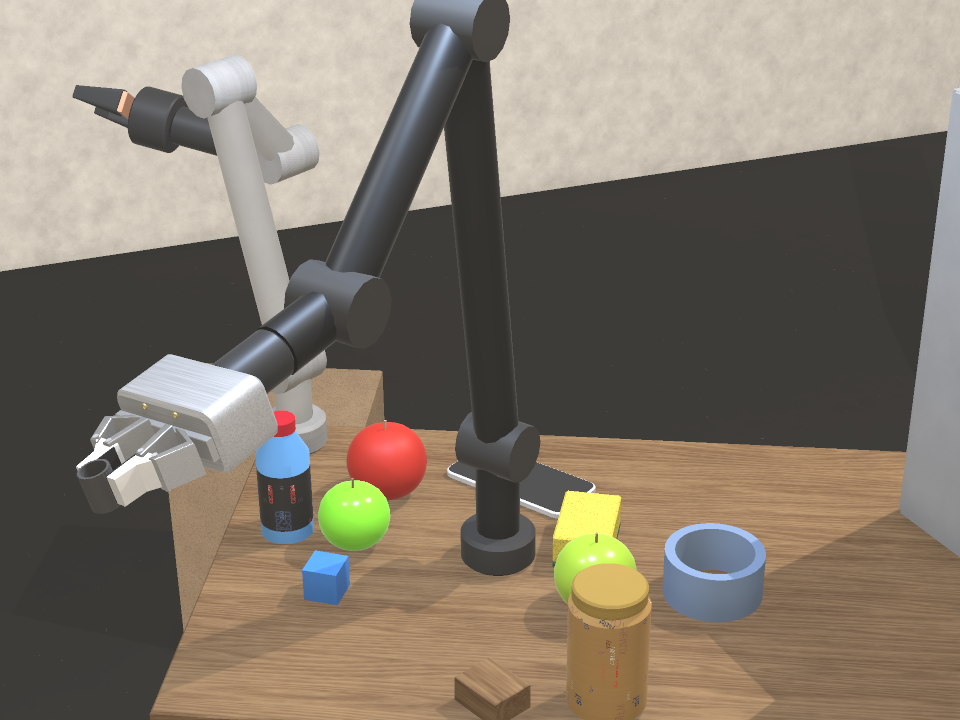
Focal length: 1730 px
The block at (x=326, y=577) has a depth from the camera of 1.6 m.
From where the picture was taken, the bottle at (x=285, y=484) is about 1.7 m away.
The spot at (x=796, y=115) and the spot at (x=269, y=171) differ in depth, and the closer of them is the spot at (x=269, y=171).
The distance from the camera to the spot at (x=554, y=447) comes out to 1.9 m.
The spot at (x=593, y=571) and the bottle at (x=285, y=484) sit about 0.4 m from each other.
